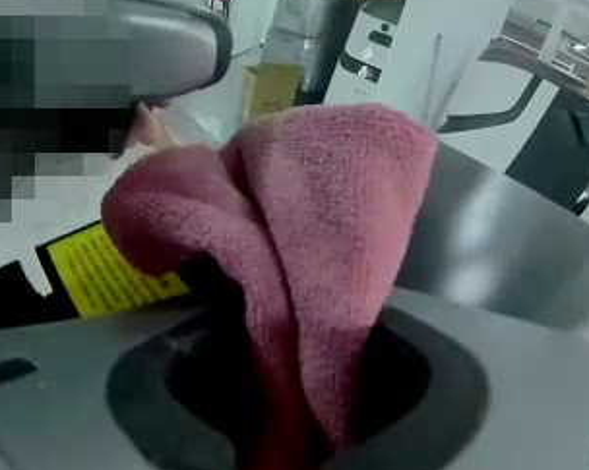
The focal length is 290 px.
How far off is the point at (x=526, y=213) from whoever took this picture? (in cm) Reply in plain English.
The depth of the point at (x=526, y=213) is 24.4cm.
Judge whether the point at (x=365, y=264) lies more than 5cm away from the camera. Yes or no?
Yes
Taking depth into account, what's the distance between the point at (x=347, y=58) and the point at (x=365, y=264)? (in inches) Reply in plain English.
The point at (x=347, y=58) and the point at (x=365, y=264) sit about 76.9in from each other.
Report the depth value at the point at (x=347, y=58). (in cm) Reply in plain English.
Along the camera's viewing axis, the point at (x=347, y=58) is 163.4cm out.
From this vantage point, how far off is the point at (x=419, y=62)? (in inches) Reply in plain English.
The camera sees the point at (x=419, y=62) at a depth of 36.8in.
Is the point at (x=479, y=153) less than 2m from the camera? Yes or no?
Yes
